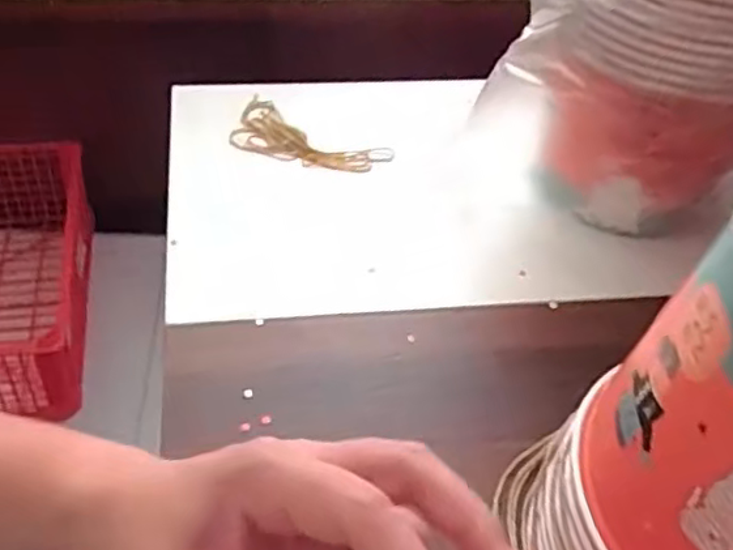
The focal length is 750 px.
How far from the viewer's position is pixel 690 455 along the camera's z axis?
0.894 feet

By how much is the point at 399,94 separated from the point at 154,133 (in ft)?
1.307

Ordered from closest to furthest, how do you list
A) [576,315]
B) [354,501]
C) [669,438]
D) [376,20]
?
[354,501]
[669,438]
[576,315]
[376,20]

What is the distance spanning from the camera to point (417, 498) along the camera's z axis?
24.2 centimetres

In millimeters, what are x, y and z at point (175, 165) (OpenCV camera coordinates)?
(-164, -95, 629)

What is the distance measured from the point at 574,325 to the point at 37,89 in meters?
0.719

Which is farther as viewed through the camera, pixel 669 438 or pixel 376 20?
pixel 376 20

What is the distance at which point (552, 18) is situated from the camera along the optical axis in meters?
0.481

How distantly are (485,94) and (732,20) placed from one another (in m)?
0.176

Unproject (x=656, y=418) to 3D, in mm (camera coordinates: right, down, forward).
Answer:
(106, 52, 288)

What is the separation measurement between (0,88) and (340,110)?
0.468m

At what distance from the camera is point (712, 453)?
0.263m

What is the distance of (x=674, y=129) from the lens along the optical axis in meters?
0.500

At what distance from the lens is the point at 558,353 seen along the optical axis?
0.488 meters

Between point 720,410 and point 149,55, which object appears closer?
point 720,410

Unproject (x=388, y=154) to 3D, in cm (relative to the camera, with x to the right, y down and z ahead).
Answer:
(1.7, -10.0, 61.2)

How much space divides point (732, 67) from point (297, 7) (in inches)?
22.30

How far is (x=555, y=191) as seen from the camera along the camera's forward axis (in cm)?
56.5

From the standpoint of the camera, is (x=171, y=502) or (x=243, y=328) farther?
(x=243, y=328)

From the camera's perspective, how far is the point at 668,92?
0.482 meters

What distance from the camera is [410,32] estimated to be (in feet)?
3.141

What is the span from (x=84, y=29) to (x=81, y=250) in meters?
0.307

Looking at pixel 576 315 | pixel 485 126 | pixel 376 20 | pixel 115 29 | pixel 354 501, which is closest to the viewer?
pixel 354 501
